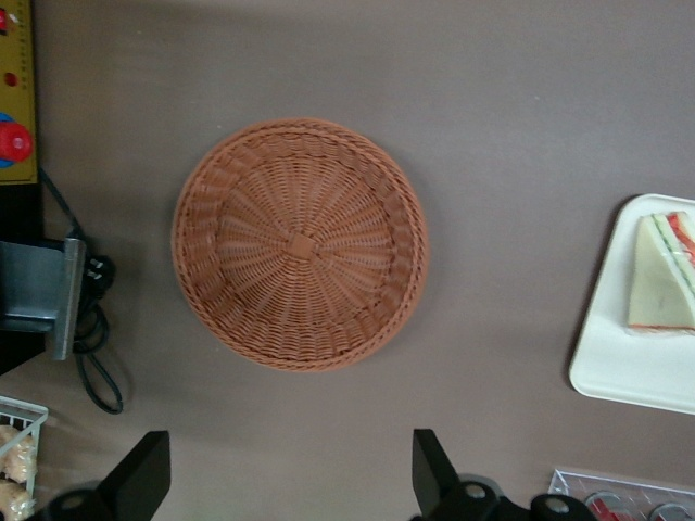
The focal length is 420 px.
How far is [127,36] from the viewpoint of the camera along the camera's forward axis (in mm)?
485

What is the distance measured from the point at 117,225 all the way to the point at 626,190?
24.71 inches

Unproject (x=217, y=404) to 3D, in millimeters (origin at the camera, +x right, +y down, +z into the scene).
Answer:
(-188, 196, 594)

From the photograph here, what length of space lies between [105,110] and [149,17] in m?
0.119

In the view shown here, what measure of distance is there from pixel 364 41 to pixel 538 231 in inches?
11.90

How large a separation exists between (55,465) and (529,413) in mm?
701

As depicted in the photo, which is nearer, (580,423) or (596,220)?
(596,220)

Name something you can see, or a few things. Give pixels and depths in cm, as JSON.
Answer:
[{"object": "sandwich", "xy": [662, 276], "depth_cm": 47.6}, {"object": "tray", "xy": [619, 365], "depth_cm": 54.4}, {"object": "empty basket", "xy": [301, 244], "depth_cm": 51.4}]

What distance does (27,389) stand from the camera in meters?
0.607

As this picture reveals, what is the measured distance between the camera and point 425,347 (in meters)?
0.555

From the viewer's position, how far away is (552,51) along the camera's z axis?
464 millimetres

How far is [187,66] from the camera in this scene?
0.489 meters

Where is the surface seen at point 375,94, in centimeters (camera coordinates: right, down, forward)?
(2.8, -19.7, 48.4)

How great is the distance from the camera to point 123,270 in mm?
553

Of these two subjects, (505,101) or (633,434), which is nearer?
(505,101)

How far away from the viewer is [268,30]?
0.475 meters

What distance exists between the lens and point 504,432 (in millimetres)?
578

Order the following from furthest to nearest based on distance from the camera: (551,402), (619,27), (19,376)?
1. (19,376)
2. (551,402)
3. (619,27)
